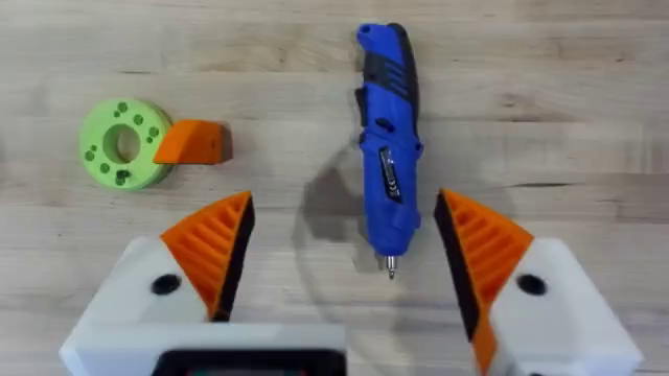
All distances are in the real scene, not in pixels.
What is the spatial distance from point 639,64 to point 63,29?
0.550 meters

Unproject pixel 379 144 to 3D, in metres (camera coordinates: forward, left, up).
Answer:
(0.323, -0.034, 0.032)

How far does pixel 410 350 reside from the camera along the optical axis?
0.372 m

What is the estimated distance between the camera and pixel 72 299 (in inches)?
15.51

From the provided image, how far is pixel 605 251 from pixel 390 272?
201mm

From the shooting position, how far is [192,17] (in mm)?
372

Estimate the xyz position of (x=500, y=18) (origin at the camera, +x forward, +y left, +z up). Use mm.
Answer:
(351, -148, 151)

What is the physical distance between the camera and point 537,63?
351mm

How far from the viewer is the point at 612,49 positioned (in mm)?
345

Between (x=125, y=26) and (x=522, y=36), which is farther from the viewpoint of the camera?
(x=125, y=26)

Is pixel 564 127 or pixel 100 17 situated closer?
pixel 564 127

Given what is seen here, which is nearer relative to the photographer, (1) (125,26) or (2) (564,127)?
(2) (564,127)

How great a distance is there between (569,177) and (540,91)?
0.084 metres

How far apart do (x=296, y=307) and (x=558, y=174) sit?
27.9 centimetres

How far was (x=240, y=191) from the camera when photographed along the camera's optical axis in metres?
0.376

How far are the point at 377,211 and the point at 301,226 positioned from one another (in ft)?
0.282

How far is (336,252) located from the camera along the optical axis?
1.221ft

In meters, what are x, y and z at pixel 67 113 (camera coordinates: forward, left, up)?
(0.385, 0.274, 0.070)

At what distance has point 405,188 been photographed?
1.061 feet

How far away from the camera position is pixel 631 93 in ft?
1.135
